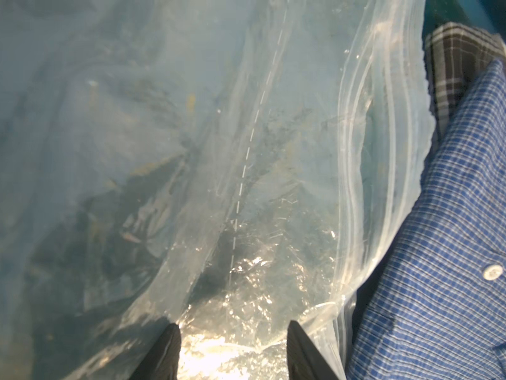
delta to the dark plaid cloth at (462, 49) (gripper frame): Right 0.183 meters, up 0.107 meters, forward 0.137 meters.
